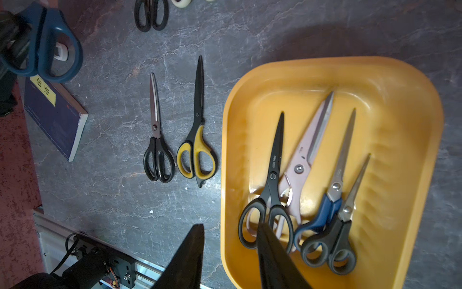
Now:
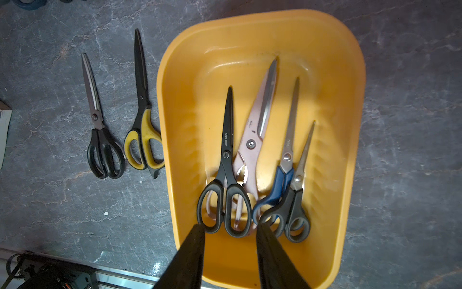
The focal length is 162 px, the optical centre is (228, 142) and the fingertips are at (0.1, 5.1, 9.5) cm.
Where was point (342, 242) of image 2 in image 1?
[401, 284]
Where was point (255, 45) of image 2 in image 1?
[313, 77]
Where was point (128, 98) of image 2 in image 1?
[184, 113]
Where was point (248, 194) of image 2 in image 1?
[291, 217]
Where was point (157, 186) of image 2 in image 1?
[201, 195]
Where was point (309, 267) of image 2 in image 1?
out of view
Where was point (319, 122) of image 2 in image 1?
[375, 156]
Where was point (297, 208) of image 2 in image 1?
[344, 239]
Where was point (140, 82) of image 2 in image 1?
[198, 101]
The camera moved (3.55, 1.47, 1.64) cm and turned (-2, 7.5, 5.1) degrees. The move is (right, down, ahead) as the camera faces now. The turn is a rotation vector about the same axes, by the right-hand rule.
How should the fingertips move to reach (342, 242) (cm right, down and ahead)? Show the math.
Match in image 1: (401, 284)
Lens distortion: small
Without the rotation = (401, 284) rotated by (2, -7.5, -5.1) degrees = (367, 246)
Parallax in x = 367 − 342 = 25 px
Pixels from centre = 367 − 228 = 139 px
Depth = (focal length × move right − pixels from centre × move ahead) / parallax = (162 × 3.55 − 139 × 1.64) / 25 = (575.1 − 227.96) / 25 = 347.14 / 25 = 13.9 cm
Right of the camera ≈ 9.8 cm
Down from the camera ≈ 8.0 cm
From the fingertips = (right, down, depth) − fingertips = (9.8, 8.0, 13.9) − (0.1, 5.1, 9.5) = (9.7, 2.9, 4.4) cm
Between the fingers? no
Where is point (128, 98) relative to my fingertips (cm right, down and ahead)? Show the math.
Match in image 1: (184, 113)
Lens distortion: small
Without the rotation = (184, 113) rotated by (2, -7.5, -5.1) degrees = (157, 111)
Parallax in x = 157 − 128 = 29 px
Pixels from centre = 157 − 228 = -71 px
Depth = (focal length × move right − pixels from centre × move ahead) / parallax = (162 × 3.55 − (-71) × 1.64) / 29 = (575.1 − (-116.44)) / 29 = 691.54 / 29 = 23.8 cm
Right of the camera ≈ -14.7 cm
Down from the camera ≈ -6.0 cm
From the fingertips = (right, down, depth) − fingertips = (-14.7, -6.0, 23.8) − (0.1, 5.1, 9.5) = (-14.8, -11.1, 14.3) cm
Between the fingers? no
